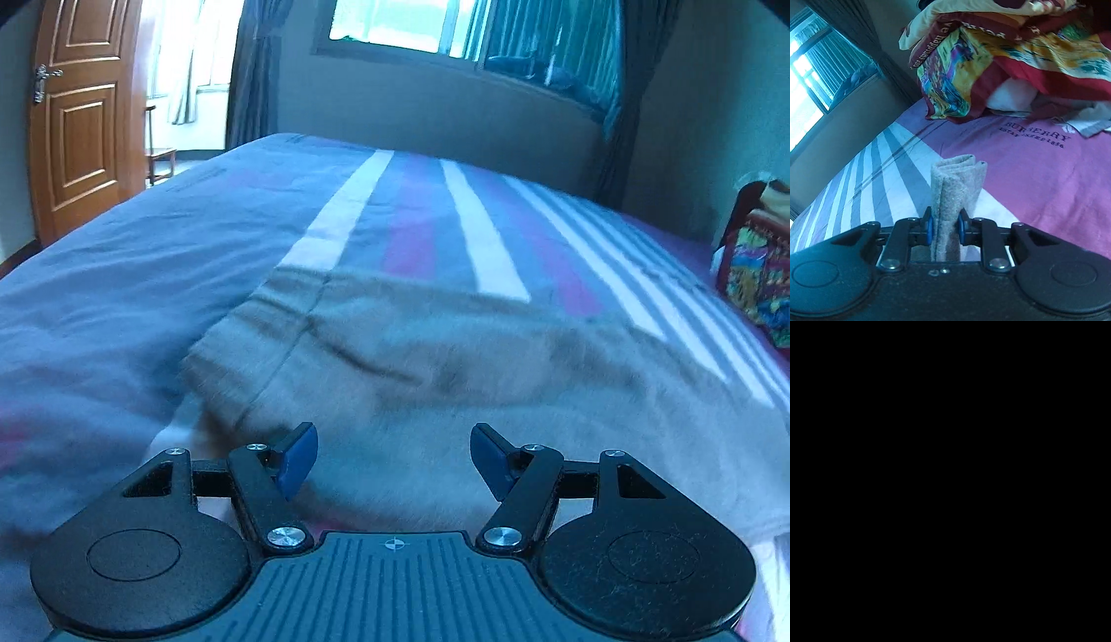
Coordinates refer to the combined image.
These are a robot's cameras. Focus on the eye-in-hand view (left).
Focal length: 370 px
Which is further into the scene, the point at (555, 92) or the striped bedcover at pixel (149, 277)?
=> The point at (555, 92)
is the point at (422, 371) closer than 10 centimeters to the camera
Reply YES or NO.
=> NO
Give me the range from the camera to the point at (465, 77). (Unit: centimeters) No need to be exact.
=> ~150 centimeters
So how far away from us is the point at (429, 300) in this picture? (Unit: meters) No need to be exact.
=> ~0.29 meters
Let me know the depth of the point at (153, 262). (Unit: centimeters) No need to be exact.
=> ~31 centimeters
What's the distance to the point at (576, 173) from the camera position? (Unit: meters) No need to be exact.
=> ~1.72 meters
